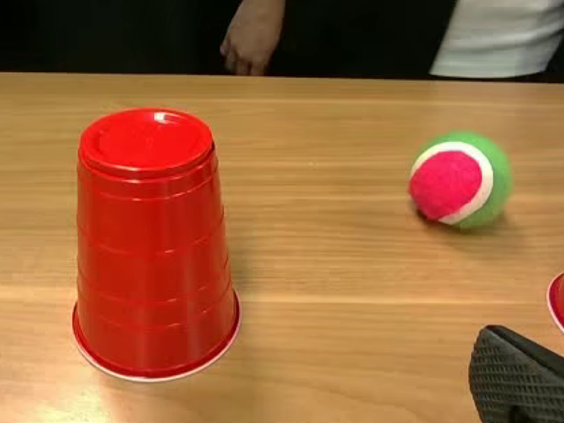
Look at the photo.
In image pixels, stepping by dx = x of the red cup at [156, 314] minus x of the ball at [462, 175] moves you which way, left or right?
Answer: Left.
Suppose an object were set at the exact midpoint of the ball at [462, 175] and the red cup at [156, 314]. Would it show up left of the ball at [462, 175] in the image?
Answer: Yes.
